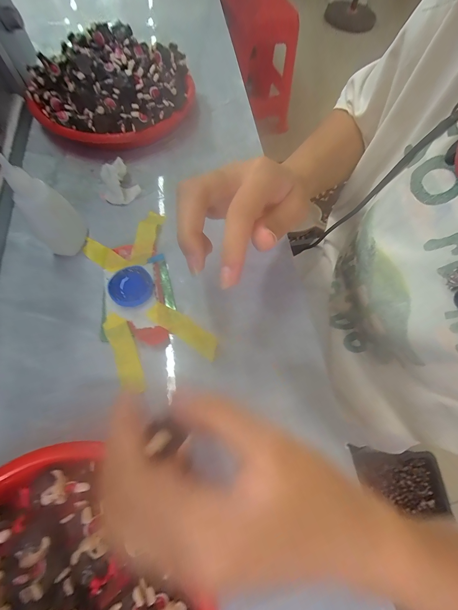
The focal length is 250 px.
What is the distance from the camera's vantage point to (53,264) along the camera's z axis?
24.7cm

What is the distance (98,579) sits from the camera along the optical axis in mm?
145

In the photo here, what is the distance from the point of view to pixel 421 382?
24.0 cm

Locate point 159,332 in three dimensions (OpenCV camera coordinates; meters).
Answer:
(-0.061, 0.024, 0.222)

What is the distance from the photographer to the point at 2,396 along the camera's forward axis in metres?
0.197

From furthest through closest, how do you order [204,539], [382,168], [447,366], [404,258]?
1. [382,168]
2. [404,258]
3. [447,366]
4. [204,539]

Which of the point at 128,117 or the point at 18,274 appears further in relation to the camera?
the point at 128,117

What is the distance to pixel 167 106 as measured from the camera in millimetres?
290

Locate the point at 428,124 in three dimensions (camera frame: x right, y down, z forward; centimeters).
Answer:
(15.6, -14.2, 19.8)

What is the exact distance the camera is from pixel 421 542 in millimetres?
128

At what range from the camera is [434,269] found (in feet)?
0.681

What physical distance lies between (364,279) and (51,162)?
377 mm

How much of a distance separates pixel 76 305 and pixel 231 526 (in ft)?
0.714

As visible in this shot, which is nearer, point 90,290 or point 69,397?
point 69,397

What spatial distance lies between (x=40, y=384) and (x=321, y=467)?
0.697 ft

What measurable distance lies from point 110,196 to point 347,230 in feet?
0.970

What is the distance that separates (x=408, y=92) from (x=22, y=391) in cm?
39.8

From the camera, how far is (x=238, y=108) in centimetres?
36.4

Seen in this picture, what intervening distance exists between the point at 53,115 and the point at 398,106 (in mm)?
351

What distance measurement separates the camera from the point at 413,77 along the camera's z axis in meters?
0.203

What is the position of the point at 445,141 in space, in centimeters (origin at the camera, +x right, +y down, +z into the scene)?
(15.6, -11.8, 18.2)

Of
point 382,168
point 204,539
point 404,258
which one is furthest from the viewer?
point 382,168

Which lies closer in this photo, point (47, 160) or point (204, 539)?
point (204, 539)
